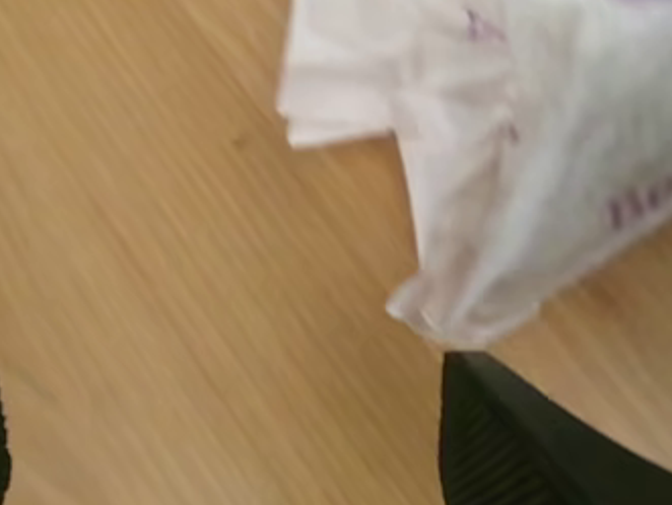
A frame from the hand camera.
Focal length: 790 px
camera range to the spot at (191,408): 0.209 meters
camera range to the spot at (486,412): 0.102 meters
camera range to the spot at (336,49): 0.215 meters
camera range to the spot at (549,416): 0.092 meters
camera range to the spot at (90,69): 0.244 meters
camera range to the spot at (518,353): 0.195 meters
